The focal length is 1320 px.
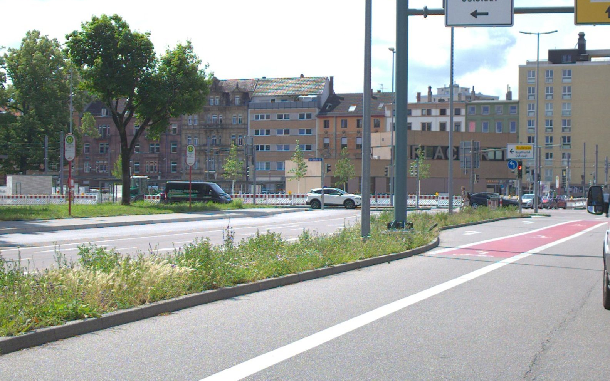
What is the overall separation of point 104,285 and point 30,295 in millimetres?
997

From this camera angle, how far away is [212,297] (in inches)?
592

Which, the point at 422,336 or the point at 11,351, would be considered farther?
the point at 422,336

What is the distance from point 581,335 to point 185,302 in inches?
164

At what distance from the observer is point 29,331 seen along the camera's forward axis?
36.4ft

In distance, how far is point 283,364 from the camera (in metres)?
10.5

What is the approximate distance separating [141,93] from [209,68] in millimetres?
5048

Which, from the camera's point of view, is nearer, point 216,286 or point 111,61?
point 216,286

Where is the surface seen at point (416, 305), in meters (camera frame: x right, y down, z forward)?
(1.32, 1.36, 15.71)

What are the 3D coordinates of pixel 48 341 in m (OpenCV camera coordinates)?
(-2.15, 1.26, 11.05)

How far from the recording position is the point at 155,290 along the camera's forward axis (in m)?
13.9

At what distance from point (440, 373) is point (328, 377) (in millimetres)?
956

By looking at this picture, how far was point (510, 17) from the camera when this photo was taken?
33753 mm

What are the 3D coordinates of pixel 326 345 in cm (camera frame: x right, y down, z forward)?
(19, 136, 1169)

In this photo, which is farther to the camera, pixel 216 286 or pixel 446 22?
pixel 446 22

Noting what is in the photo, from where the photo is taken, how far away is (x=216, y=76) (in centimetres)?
7707

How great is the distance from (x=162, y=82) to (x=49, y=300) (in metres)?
63.1

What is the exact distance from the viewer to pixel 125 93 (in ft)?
246

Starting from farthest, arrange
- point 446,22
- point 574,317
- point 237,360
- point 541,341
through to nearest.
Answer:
1. point 446,22
2. point 574,317
3. point 541,341
4. point 237,360

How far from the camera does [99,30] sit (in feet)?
241

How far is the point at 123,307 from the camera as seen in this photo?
13.3m

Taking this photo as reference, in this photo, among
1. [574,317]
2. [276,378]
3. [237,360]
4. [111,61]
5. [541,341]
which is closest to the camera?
[276,378]

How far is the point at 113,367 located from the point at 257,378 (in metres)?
1.17
